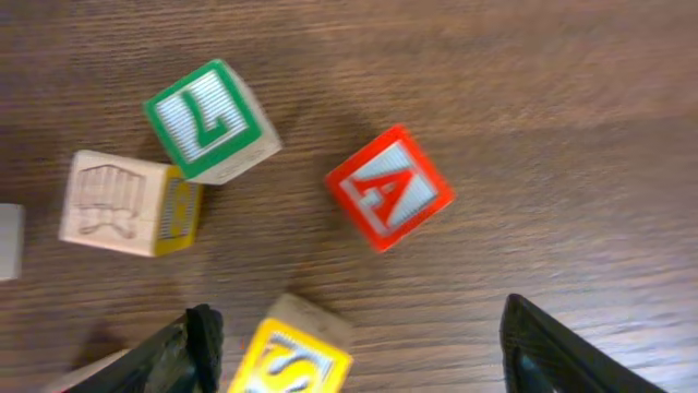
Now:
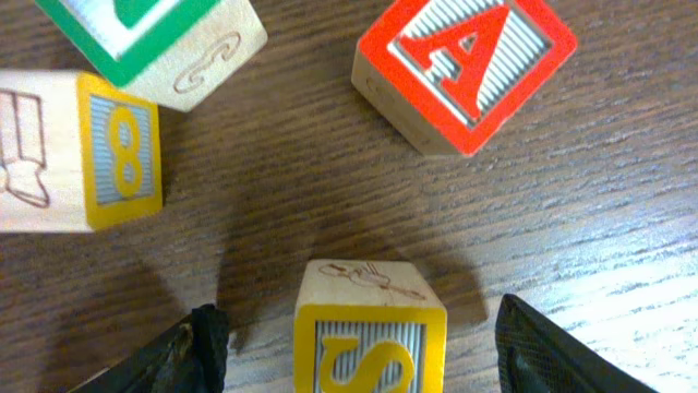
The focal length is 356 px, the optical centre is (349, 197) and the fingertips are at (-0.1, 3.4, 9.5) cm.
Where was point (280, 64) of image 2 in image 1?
[287, 165]
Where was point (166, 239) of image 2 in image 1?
[189, 265]
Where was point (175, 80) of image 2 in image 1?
[219, 172]
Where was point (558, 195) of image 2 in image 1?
[464, 283]
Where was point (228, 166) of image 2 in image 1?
[240, 224]
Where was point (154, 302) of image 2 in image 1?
[170, 307]
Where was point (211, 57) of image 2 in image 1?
[242, 161]
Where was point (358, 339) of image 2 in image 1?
[291, 352]
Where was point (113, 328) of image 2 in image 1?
[137, 320]
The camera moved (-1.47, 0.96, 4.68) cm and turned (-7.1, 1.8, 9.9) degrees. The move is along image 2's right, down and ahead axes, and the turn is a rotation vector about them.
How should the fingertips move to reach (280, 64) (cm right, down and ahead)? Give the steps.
Same point in image 1: (287, 165)
Lens distortion: small
Corrected for the turn = (287, 165) rotated by (7.1, -1.8, -9.9) degrees = (266, 132)
Disparity in y = 132 - 64 = 68 px
Pixels from centre = 132 - 197 = -65 px
Depth = (focal length × move down - pixels from centre × move ahead) / disparity = (356 × 0.96 - (-65) × 4.68) / 68 = (341.76 - (-304.2)) / 68 = 645.96 / 68 = 9.5 cm
Right of the camera = (x - centre x) × depth / focal length = (280 - 349) × 9.5 / 356 = -1.8 cm
Down from the camera = (y - centre y) × depth / focal length = (64 - 197) × 9.5 / 356 = -3.5 cm
Offset = (right, down, depth) - fingertips = (-1.8, -3.5, 9.5) - (-0.1, 3.4, 9.5) = (-1.7, -6.9, 0.0) cm
Would the fingertips close on that exact spot? no
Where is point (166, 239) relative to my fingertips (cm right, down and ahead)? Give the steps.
Same point in image 1: (189, 265)
Lens distortion: small
Corrected for the turn = (189, 265) rotated by (7.1, -1.8, -9.9) degrees = (189, 248)
Disparity in x = 189 - 166 = 23 px
Pixels from centre = 189 - 349 = -160 px
Depth = (focal length × move right - pixels from centre × move ahead) / disparity = (356 × (-1.47) - (-160) × 4.68) / 23 = (-523.32 - (-748.8)) / 23 = 225.48 / 23 = 9.8 cm
Right of the camera = (x - centre x) × depth / focal length = (166 - 349) × 9.8 / 356 = -5.0 cm
Down from the camera = (y - centre y) × depth / focal length = (239 - 197) × 9.8 / 356 = 1.2 cm
Offset = (right, down, depth) - fingertips = (-5.0, 1.2, 9.8) - (-0.1, 3.4, 9.5) = (-4.9, -2.2, 0.3) cm
Would the fingertips close on that exact spot? no
